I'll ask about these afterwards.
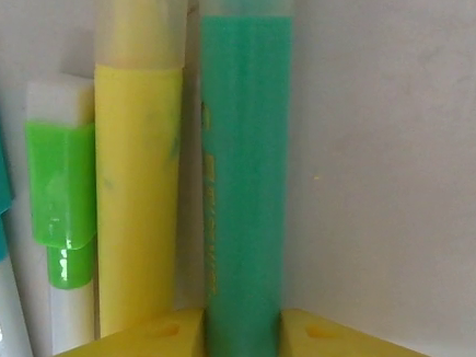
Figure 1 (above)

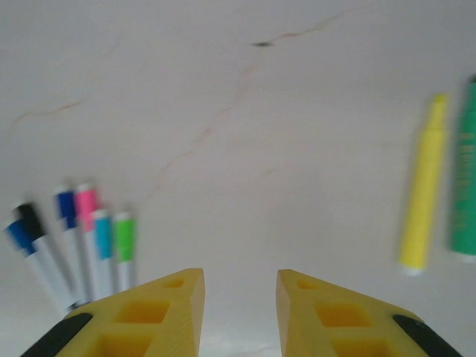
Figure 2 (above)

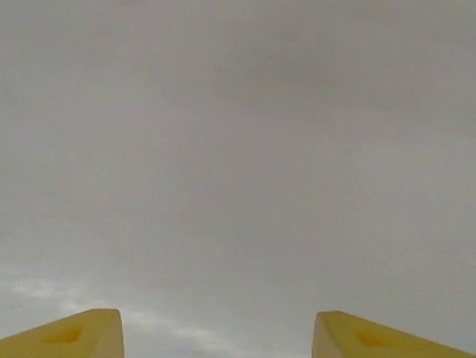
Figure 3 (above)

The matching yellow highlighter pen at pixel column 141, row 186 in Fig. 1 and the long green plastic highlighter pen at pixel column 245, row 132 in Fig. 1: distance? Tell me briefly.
Roughly 2.1 centimetres in a straight line.

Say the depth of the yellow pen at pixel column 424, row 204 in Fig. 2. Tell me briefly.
Roughly 19.2 centimetres.

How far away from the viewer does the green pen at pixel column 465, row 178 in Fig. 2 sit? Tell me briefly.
It's about 18.7 centimetres away.

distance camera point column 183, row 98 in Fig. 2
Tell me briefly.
Approximately 24.2 centimetres.

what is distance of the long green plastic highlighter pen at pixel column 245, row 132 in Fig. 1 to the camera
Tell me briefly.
It's roughly 6.8 centimetres from the lens.

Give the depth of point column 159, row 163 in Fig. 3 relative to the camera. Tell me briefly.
About 15.4 centimetres.

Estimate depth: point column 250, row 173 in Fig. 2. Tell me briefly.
The depth is 23.0 centimetres.

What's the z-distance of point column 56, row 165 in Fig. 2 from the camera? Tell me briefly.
Estimated at 27.0 centimetres.

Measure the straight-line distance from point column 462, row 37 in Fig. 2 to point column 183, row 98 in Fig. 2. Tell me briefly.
I'd say 20.5 centimetres.

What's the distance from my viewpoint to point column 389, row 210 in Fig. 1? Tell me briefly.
Point column 389, row 210 in Fig. 1 sits about 8.3 centimetres away.

